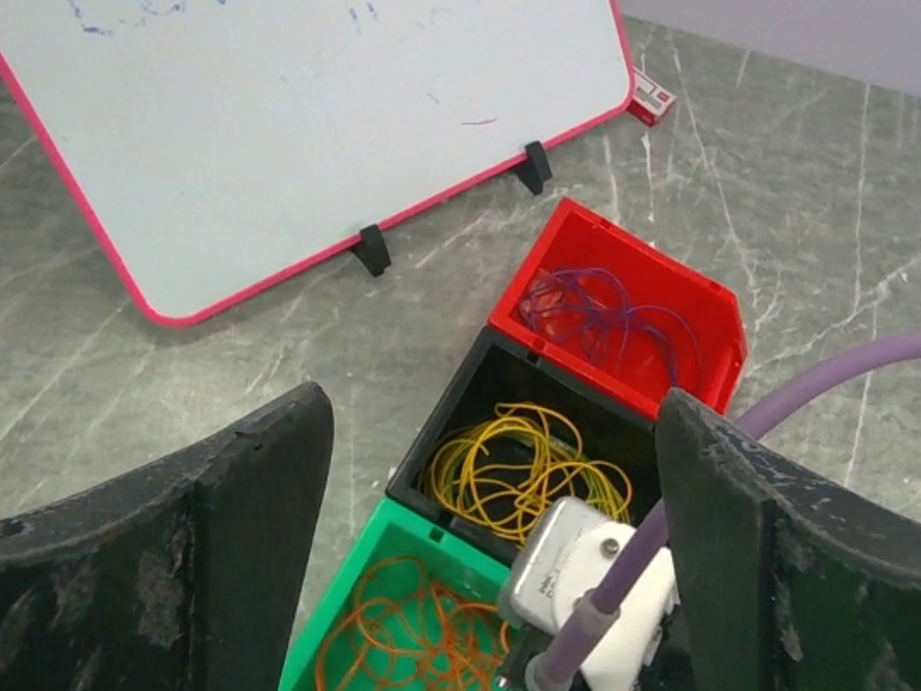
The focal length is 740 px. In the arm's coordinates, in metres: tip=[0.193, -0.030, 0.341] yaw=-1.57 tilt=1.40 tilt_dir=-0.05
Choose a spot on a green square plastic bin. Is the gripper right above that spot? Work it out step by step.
Green square plastic bin: pixel (396, 534)
Going straight down, the gripper lands at: (357, 587)
Gap right in the picture ≈ 0.018 m
Gap up in the picture ≈ 0.028 m
Picture right, in the arm's axes = (cos(yaw), sin(yaw)) = (cos(-1.57), sin(-1.57)) = (0.001, -1.000)
Picture up, in the arm's axes = (-sin(yaw), cos(yaw)) = (1.000, 0.001)
Move = gap right * picture right + gap up * picture up = 0.018 * (0.001, -1.000) + 0.028 * (1.000, 0.001) = (0.028, -0.018) m
New position = tip + move = (0.193, -0.030) + (0.028, -0.018) = (0.221, -0.048) m
Length of the move = sqrt(0.028^2 + (-0.018)^2) = 0.033 m
Lined up (within 0.02 m)? 0.033 >= 0.02, so no
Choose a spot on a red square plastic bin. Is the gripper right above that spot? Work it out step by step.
Red square plastic bin: pixel (623, 314)
Going straight down, the gripper lands at: (357, 587)
Gap right in the picture ≈ 0.176 m
Gap up in the picture ≈ 0.210 m
Picture right, in the arm's axes = (cos(yaw), sin(yaw)) = (cos(-1.57), sin(-1.57)) = (0.001, -1.000)
Picture up, in the arm's axes = (-sin(yaw), cos(yaw)) = (1.000, 0.001)
Move = gap right * picture right + gap up * picture up = 0.176 * (0.001, -1.000) + 0.210 * (1.000, 0.001) = (0.210, -0.176) m
New position = tip + move = (0.193, -0.030) + (0.210, -0.176) = (0.403, -0.206) m
Length of the move = sqrt(0.210^2 + (-0.176)^2) = 0.274 m
Lined up (within 0.02 m)? 0.274 >= 0.02, so no
